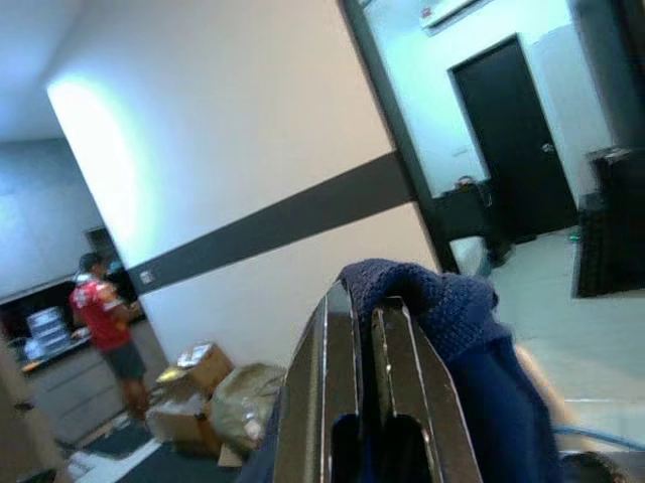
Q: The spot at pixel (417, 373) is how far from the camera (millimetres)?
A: Depth: 71mm.
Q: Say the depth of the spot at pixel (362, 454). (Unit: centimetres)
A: 6cm, roughly.
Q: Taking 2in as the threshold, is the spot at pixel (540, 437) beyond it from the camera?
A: Yes.
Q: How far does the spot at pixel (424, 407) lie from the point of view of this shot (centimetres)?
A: Approximately 7cm.
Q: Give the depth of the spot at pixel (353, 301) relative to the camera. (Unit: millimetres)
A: That's 88mm.
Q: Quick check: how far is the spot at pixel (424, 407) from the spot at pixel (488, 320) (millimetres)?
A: 38mm or so.
